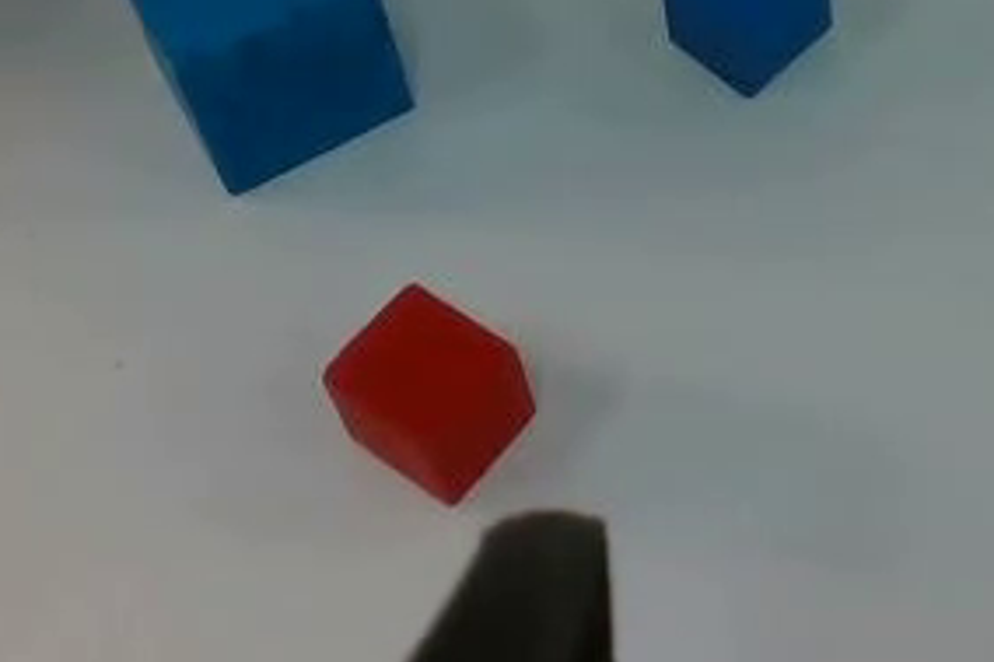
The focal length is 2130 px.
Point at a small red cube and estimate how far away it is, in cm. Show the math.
Location: (428, 387)
Edge pixels: (360, 332), (503, 450)
Size in the image = √((503 - 360)² + (450 - 332)²) = 185 px
Real size ≈ 3.9 cm
Depth = focal length × real size / size in the image = 2130 × 3.9 / 185 = 44.9 cm
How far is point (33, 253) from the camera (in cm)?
50.0
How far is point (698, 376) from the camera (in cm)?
46.0
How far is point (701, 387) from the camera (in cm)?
45.8
